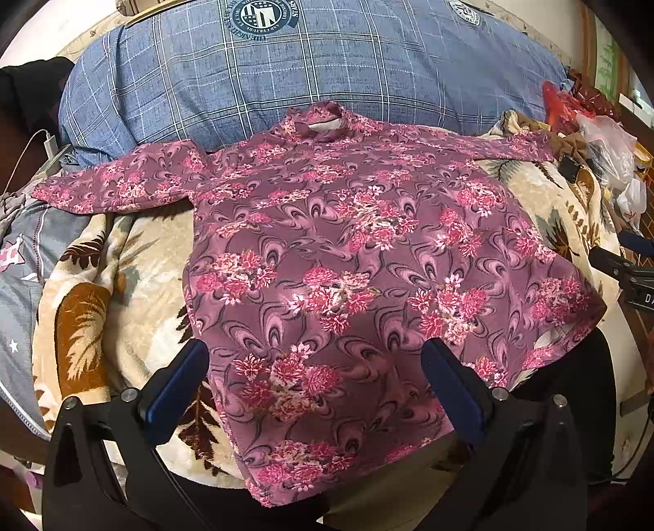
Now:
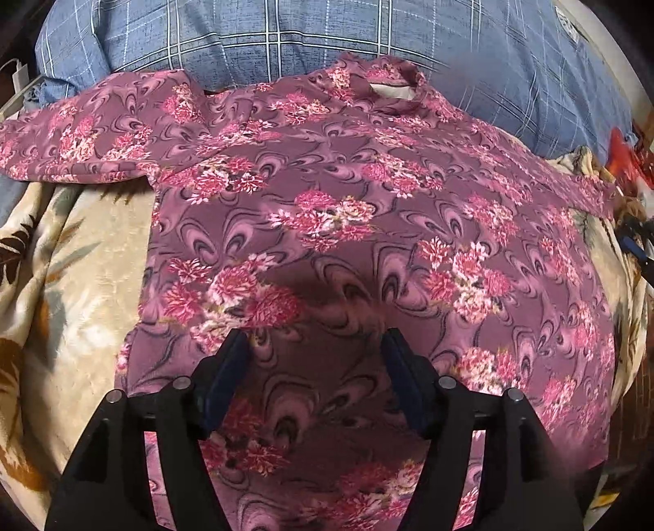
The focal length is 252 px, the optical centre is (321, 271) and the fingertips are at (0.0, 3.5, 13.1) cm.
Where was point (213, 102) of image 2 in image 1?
[212, 158]
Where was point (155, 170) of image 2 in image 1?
[192, 192]
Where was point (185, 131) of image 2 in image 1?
[201, 176]
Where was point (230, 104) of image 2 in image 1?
[224, 158]
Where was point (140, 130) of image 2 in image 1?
[173, 178]
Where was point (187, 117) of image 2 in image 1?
[200, 169]
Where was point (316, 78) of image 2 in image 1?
[274, 130]
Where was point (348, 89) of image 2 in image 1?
[296, 133]
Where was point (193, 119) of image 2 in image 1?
[204, 169]
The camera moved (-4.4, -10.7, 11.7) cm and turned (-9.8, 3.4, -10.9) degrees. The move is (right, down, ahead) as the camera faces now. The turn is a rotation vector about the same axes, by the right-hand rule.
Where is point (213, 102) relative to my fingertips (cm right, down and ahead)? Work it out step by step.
Match in image 1: (212, 158)
Lens distortion: too large to triangulate
Estimated depth: about 20.4 cm
Right of the camera: about -11.5 cm
Down from the camera: about -17.9 cm
From the fingertips = (right, down, depth) - fingertips = (-11.5, -17.9, 20.4) - (0.0, 3.5, 13.1) = (-11.5, -21.4, 7.3) cm
Between the fingers? no
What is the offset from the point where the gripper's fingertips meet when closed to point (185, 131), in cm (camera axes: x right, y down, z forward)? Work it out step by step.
Match in image 1: (201, 176)
Lens distortion: too large to triangulate
Estimated depth: about 18.1 cm
Right of the camera: about -12.5 cm
Down from the camera: about -12.9 cm
From the fingertips = (right, down, depth) - fingertips = (-12.5, -12.9, 18.1) - (0.0, 3.5, 13.1) = (-12.5, -16.4, 5.0) cm
Between the fingers? no
